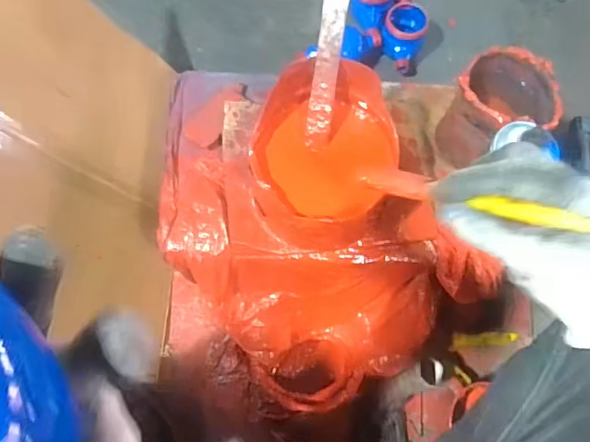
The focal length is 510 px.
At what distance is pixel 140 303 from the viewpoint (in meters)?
0.76

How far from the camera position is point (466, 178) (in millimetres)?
335

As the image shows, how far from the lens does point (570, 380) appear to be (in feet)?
1.36

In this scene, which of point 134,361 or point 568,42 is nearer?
point 134,361

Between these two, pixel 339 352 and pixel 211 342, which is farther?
pixel 211 342

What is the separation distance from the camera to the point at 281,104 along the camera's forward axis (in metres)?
0.58

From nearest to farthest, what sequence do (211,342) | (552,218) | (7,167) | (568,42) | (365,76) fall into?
(552,218) → (365,76) → (7,167) → (211,342) → (568,42)

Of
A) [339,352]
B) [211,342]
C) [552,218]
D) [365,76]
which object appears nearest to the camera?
[552,218]

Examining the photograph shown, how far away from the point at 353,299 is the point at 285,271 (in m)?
0.11

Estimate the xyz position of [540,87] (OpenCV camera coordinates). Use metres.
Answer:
(0.280, -0.151, 0.588)

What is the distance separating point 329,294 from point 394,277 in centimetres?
9.6

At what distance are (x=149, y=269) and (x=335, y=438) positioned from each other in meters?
0.39

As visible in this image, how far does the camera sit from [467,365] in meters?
0.78

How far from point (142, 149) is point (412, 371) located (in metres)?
0.55

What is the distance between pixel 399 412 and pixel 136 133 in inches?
23.87

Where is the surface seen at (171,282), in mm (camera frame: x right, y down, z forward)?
(-200, 101, 811)

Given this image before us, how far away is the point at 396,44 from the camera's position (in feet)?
3.24

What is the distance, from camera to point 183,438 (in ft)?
2.52

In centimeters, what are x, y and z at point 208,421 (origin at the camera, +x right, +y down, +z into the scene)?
(-13.6, 31.5, 77.9)

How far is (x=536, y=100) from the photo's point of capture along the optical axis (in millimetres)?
593

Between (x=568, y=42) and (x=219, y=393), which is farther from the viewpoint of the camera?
(x=568, y=42)

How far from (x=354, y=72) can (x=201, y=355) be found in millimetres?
493

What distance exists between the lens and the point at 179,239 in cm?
61.9
